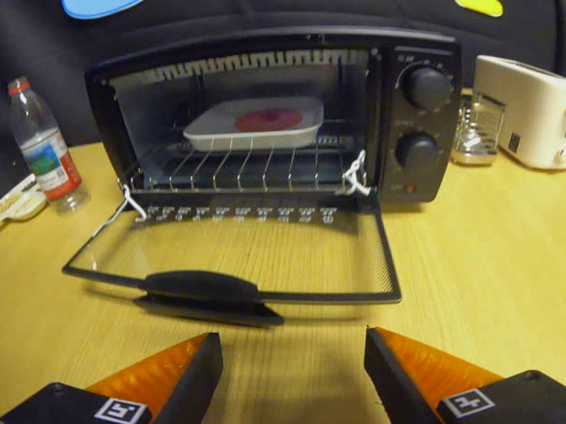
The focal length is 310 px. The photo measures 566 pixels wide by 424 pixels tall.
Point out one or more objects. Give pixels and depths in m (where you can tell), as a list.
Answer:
- round wooden table [527, 281]: 0.196 m
- dark handle [200, 289]: 0.187 m
- black toaster oven [425, 123]: 0.226 m
- white toaster [534, 110]: 0.301 m
- small pale dish [17, 205]
- clear plastic water bottle [44, 153]

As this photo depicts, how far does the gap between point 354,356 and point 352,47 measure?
252mm

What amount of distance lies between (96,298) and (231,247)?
141 millimetres

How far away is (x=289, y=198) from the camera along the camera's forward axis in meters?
0.28

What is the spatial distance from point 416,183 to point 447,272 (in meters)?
0.10

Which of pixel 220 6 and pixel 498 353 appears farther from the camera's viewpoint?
pixel 220 6

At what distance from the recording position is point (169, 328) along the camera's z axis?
206 millimetres

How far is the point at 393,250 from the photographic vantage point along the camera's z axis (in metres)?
0.26

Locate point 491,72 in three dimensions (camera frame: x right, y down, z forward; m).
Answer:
(0.349, -0.270, 0.372)

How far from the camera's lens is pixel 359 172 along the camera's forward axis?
0.27 meters

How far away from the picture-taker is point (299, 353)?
0.18m

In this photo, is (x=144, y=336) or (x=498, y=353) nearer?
(x=498, y=353)

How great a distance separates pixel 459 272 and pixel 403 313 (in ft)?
0.23

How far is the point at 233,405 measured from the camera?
0.15 metres

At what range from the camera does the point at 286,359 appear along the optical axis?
0.18m

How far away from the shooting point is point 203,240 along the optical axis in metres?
0.28

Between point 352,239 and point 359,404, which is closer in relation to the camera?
point 359,404

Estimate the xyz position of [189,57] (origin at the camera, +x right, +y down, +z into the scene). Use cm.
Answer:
(-7.6, -14.2, 20.7)
